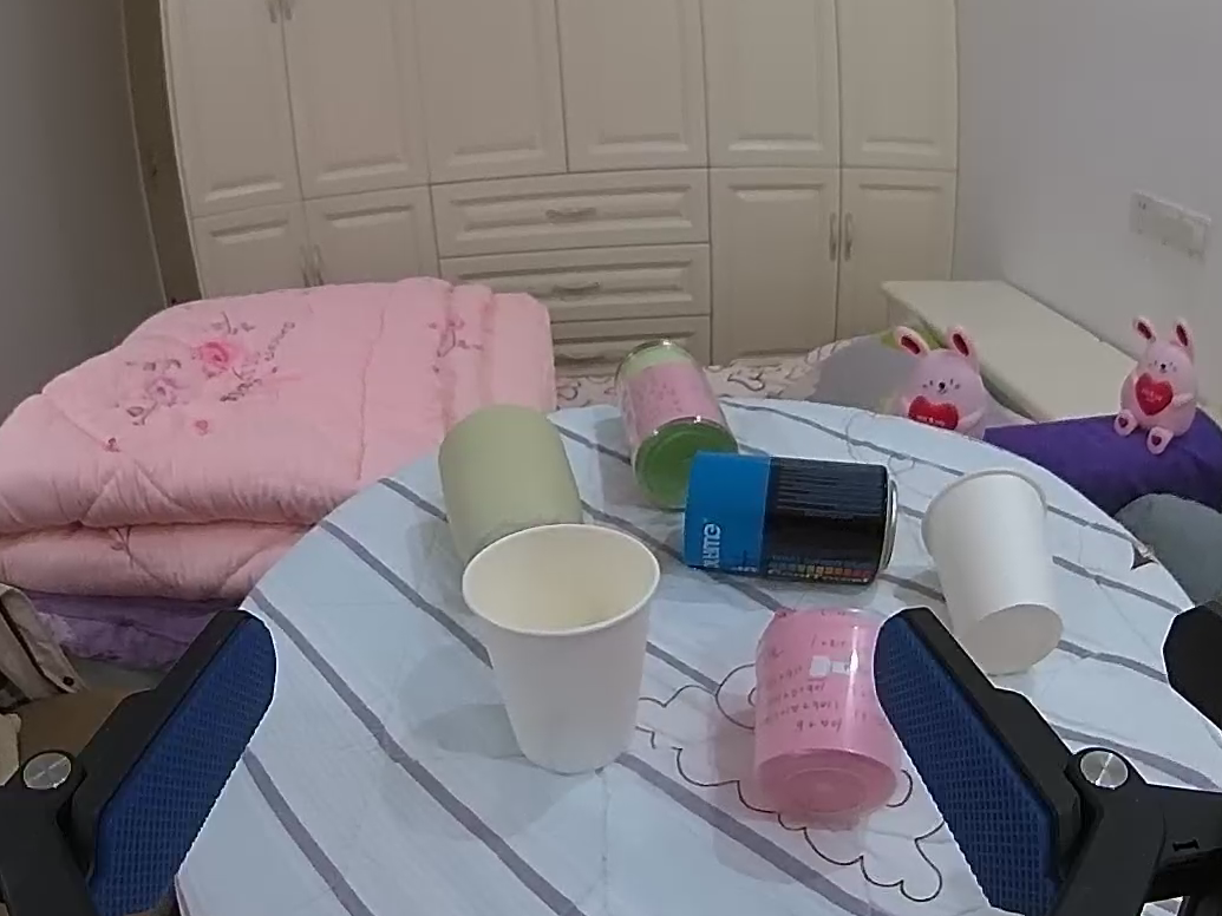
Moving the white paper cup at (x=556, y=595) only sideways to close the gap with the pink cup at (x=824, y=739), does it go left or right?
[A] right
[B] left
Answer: [A]
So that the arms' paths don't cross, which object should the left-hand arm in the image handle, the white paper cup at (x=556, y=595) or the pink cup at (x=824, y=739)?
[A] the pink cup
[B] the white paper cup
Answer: [B]
